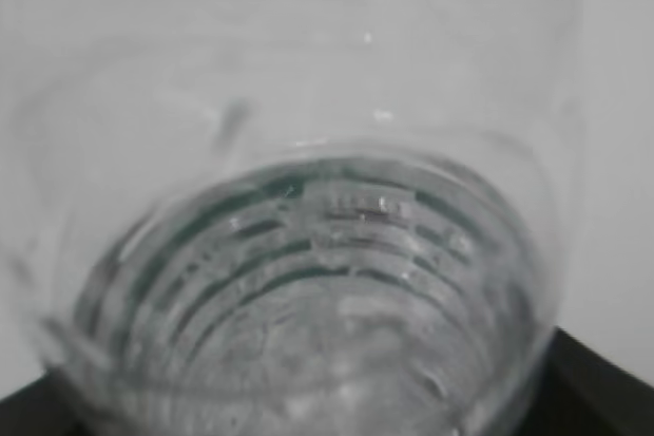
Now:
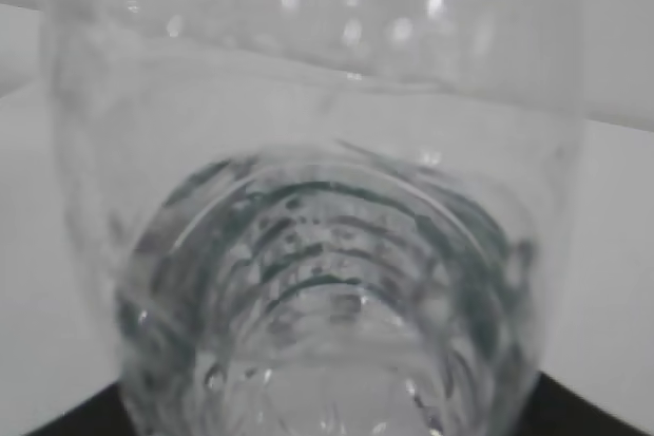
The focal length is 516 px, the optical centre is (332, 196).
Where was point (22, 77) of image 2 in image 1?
out of view
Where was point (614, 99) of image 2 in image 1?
out of view
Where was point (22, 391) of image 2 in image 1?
out of view
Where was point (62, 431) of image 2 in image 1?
on the gripper
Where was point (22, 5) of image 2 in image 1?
out of view
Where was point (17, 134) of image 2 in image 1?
out of view
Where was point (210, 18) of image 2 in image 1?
out of view
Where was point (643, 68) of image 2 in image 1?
out of view
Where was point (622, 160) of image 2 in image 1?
out of view
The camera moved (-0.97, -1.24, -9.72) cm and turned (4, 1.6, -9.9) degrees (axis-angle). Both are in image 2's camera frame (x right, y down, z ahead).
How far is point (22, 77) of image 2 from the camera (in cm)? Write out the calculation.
Match in image 1: out of view, so can't triangulate
Depth ≈ 43.0 cm
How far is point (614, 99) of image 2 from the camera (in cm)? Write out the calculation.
Match in image 1: out of view, so can't triangulate
Depth ≈ 43.8 cm
